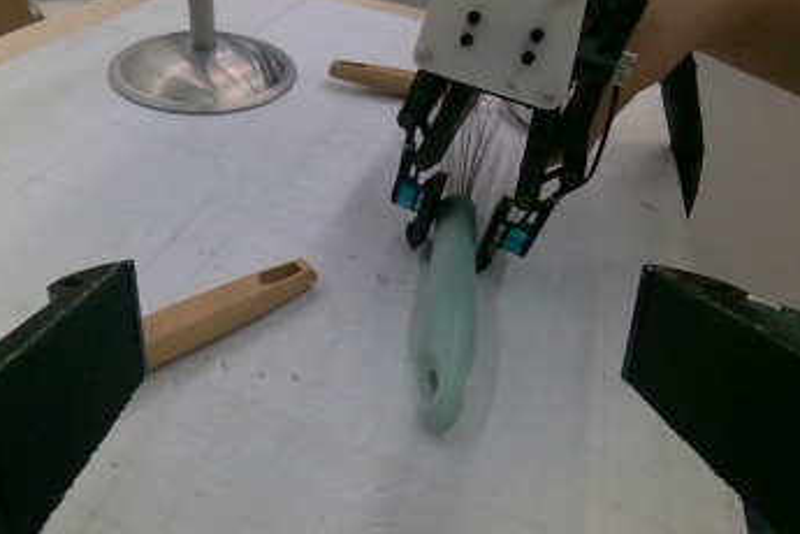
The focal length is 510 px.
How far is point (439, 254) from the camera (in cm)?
25.3
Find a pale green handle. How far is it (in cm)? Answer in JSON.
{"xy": [448, 335], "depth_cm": 21.6}
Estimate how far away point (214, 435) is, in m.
0.194
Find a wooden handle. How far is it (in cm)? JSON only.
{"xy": [191, 321], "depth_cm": 21.0}
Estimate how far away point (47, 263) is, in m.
0.249
